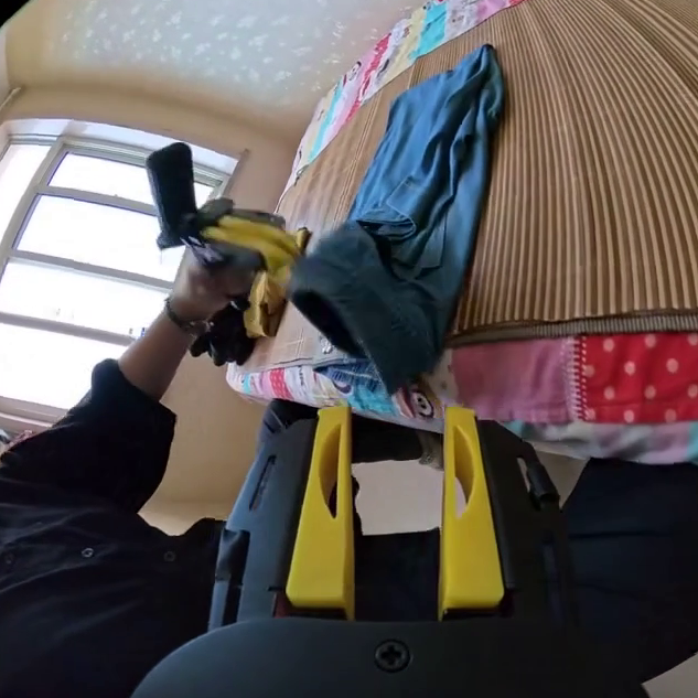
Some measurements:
* **lens-to-point (268, 468) distance:** 8.7 centimetres
* **point (493, 544) depth value:** 5.7 centimetres
* **depth at point (444, 320):** 26.3 centimetres
